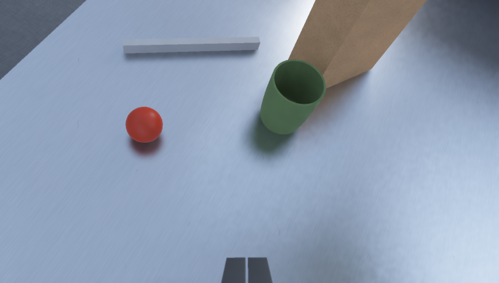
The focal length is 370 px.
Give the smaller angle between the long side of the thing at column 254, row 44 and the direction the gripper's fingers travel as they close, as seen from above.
About 11 degrees

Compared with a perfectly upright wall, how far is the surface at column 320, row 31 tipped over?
About 0 degrees

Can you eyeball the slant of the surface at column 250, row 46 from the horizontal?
About 90 degrees

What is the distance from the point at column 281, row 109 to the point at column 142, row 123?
About 6.0 in

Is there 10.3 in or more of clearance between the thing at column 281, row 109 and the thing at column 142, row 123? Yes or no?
No

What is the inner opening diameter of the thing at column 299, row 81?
About 2.3 in

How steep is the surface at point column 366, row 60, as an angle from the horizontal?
About 90 degrees

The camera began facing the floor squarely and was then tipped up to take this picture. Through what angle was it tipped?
About 29 degrees

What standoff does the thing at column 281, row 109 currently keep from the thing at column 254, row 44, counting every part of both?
About 3.1 in

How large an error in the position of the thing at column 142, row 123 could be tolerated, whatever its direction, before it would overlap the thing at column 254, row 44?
About 3.8 in

